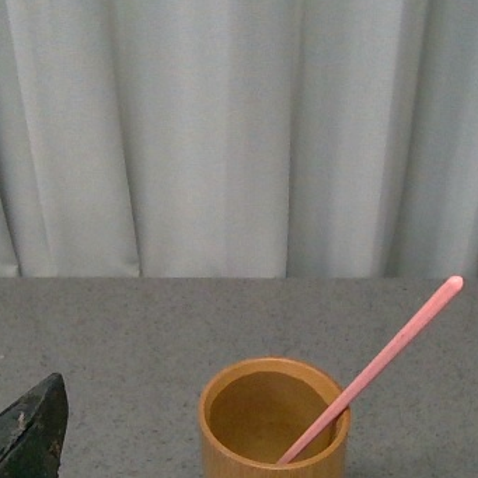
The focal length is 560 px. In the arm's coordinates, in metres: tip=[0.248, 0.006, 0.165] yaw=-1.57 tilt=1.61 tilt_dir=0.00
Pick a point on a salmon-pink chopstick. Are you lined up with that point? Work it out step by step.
Salmon-pink chopstick: at (449, 290)
Going straight down, the gripper lands: below the image
Offset right in the image: about 0.068 m
Offset up in the image: about 0.098 m
Image right, in the arm's axes = (cos(yaw), sin(yaw)) = (cos(-1.57), sin(-1.57)) = (0.001, -1.000)
Image up, in the arm's axes = (-sin(yaw), cos(yaw)) = (1.000, 0.001)
Move = offset right * image right + offset up * image up = 0.068 * (0.001, -1.000) + 0.098 * (1.000, 0.001) = (0.098, -0.068) m
Target = tip + move = (0.248, 0.006) + (0.098, -0.068) = (0.346, -0.062) m
Length of the move = sqrt(0.098^2 + (-0.068)^2) = 0.119 m
Lined up (within 0.02 m)? 0.119 >= 0.02, so no
